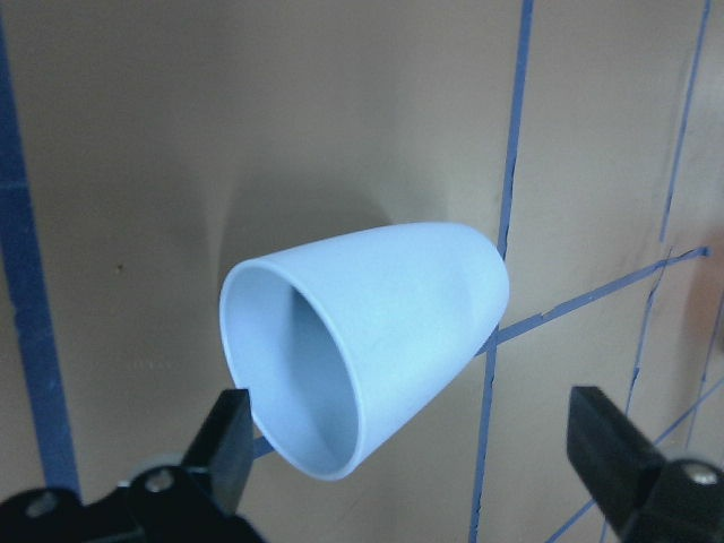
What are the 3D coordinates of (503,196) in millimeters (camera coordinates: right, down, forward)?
(80, -44, 301)

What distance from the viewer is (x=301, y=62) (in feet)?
0.650

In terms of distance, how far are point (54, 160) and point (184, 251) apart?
0.049 metres

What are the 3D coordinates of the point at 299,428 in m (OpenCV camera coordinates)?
(-0.024, 0.057, 0.195)

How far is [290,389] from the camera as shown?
20.2cm

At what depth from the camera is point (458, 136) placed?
264mm

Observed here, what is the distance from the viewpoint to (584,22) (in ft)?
1.046

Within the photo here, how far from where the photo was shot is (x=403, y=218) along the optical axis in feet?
0.823

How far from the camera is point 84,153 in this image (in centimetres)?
15.7

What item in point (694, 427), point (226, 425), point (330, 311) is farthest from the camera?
point (694, 427)

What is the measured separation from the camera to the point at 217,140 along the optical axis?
183mm

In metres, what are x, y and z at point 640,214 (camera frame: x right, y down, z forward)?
(0.227, -0.049, 0.431)

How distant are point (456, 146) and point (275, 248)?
113 millimetres

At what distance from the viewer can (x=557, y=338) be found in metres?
0.380

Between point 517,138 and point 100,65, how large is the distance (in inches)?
8.61

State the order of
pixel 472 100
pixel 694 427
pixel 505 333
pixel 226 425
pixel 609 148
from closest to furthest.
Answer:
pixel 226 425 → pixel 472 100 → pixel 505 333 → pixel 609 148 → pixel 694 427

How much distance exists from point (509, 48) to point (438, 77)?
5.8cm

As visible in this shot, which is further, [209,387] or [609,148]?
[609,148]

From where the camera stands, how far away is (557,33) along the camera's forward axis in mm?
302

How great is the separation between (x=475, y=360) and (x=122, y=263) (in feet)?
0.700

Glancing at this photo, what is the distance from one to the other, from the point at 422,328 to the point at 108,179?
110 millimetres

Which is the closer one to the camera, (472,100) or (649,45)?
(472,100)
